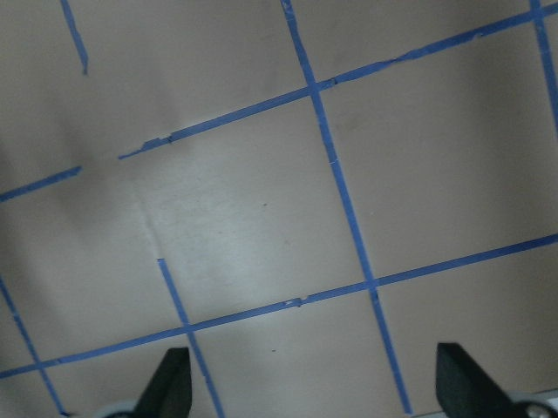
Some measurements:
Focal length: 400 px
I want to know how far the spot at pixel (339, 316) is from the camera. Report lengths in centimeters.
50.5 centimeters
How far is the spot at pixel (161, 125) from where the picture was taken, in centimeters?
48.0 centimeters
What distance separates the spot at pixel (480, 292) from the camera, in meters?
0.477 meters
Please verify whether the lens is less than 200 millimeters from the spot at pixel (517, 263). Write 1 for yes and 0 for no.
0
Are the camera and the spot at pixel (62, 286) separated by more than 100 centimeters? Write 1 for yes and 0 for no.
0
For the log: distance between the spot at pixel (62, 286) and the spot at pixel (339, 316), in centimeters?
37.3 centimeters
